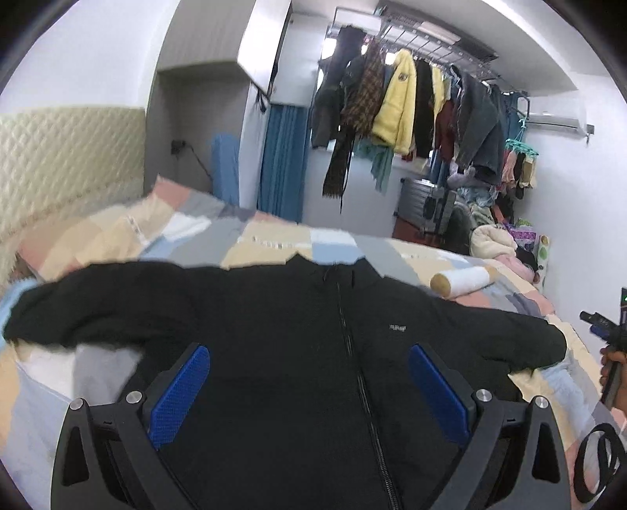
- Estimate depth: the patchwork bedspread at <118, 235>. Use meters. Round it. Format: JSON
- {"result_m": 0.50}
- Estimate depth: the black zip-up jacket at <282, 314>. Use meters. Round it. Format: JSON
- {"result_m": 0.39}
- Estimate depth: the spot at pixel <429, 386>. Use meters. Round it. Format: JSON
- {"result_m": 0.09}
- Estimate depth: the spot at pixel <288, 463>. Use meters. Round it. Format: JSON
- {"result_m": 0.17}
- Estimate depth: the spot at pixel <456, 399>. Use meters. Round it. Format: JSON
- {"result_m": 0.07}
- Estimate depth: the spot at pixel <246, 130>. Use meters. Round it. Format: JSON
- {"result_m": 1.31}
